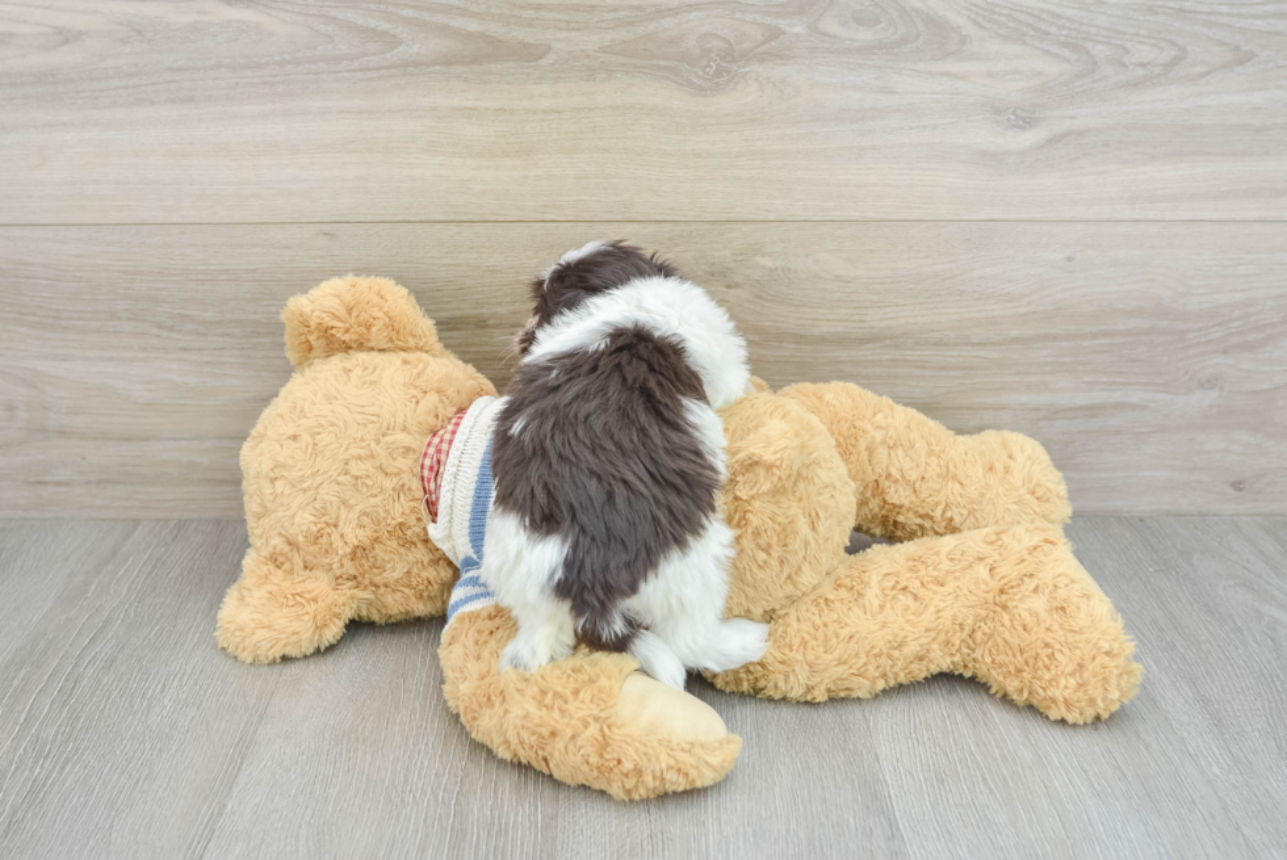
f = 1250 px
Guess how far the brown and white puppy is from the lens. Answer in a sentence.
The brown and white puppy has a depth from the camera of 29.8 in.
The tan teddy bear — depth? Answer in a sentence.
As far as I can tell, the tan teddy bear is 32.9 in from the camera.
The tan teddy bear — real length? Answer in a sentence.
The true length of the tan teddy bear, not its pixel size, is 24.1 in.
